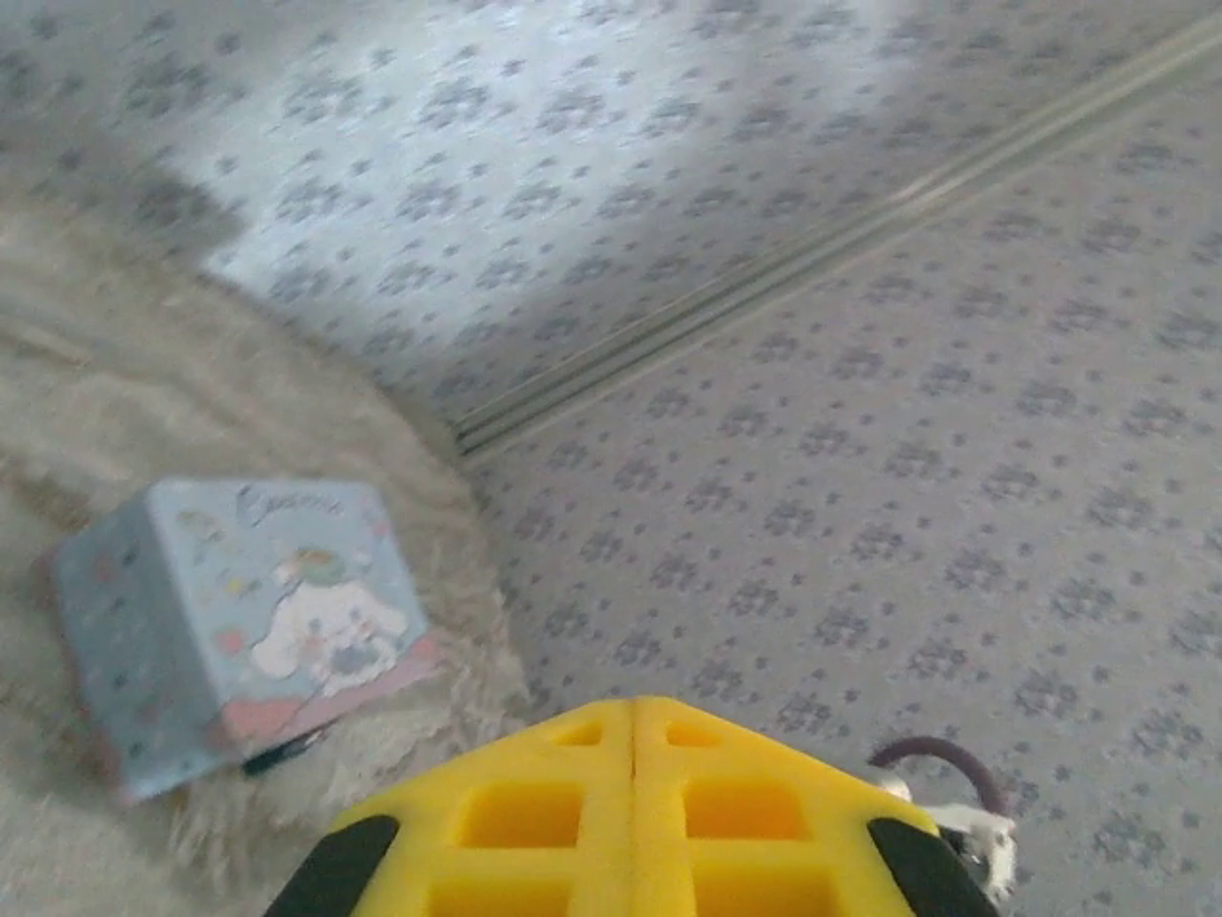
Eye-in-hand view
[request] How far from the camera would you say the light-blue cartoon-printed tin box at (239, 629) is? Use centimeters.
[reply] 33.5 centimeters
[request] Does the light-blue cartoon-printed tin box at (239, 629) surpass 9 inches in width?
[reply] no
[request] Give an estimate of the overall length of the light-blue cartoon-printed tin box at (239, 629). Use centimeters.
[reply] 18.3 centimeters
